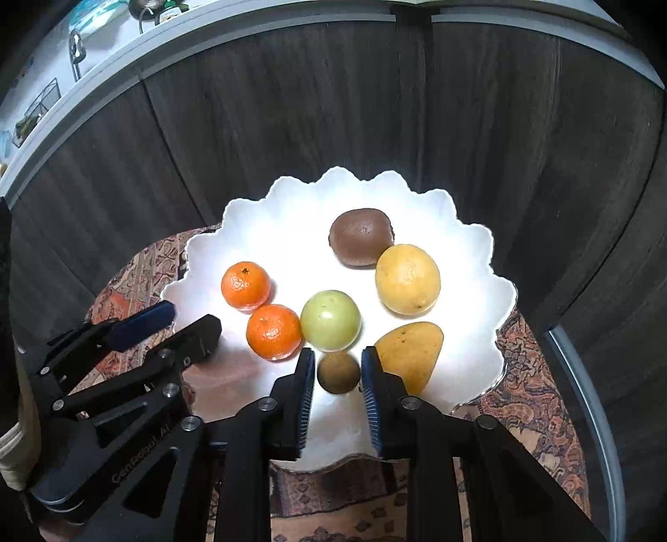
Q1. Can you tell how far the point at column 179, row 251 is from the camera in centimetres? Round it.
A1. 33 cm

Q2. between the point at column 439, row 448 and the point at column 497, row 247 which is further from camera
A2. the point at column 497, row 247

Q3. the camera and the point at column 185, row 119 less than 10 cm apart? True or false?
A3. false

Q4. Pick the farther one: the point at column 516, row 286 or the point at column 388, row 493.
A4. the point at column 516, row 286

